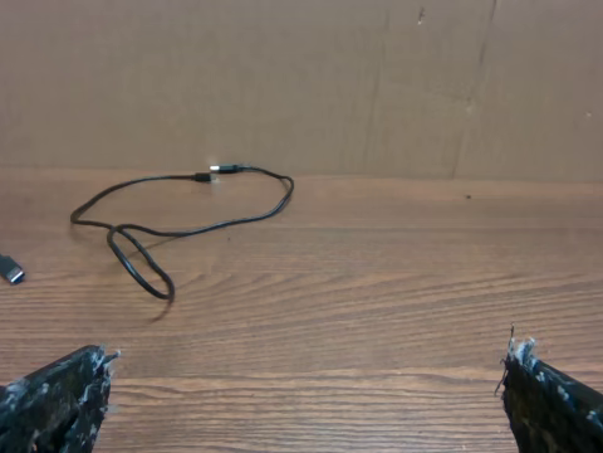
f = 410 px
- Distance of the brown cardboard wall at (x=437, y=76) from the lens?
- 57.4cm
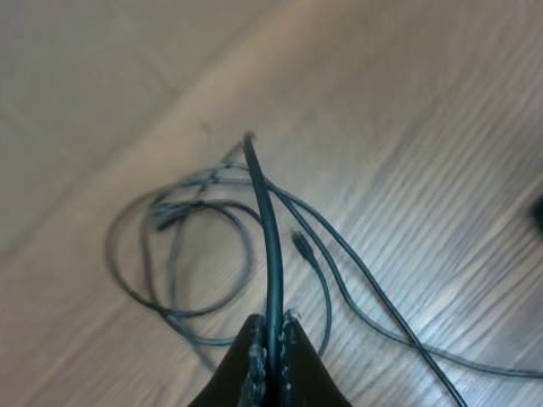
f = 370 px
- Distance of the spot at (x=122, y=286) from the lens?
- 38.4cm
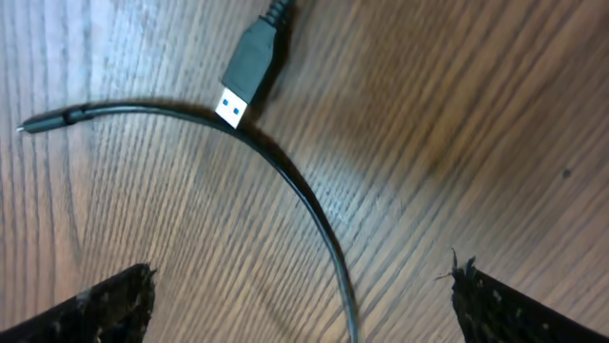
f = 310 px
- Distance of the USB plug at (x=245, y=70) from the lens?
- 11.7cm
